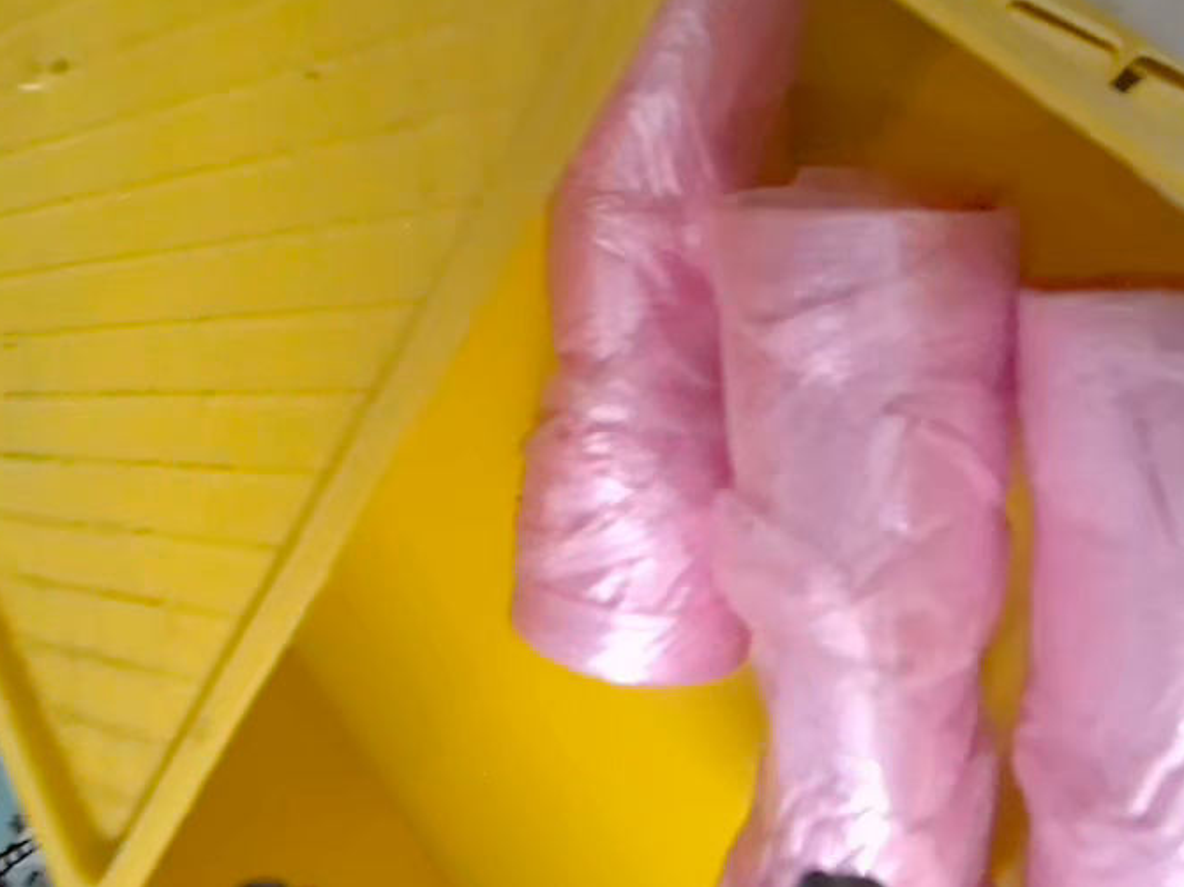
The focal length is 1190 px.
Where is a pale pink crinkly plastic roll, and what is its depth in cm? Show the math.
Location: (870, 295)
Opposite edges: (736, 608), (1001, 610)
Size in the image = √((1001 − 736)² + (610 − 608)²) = 265 px
Real size ≈ 3.1 cm
Depth = focal length × real size ÷ size in the image = 1190 × 3.1 ÷ 265 = 13.9 cm
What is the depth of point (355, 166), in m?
0.146
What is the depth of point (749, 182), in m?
0.161
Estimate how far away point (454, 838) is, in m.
0.231
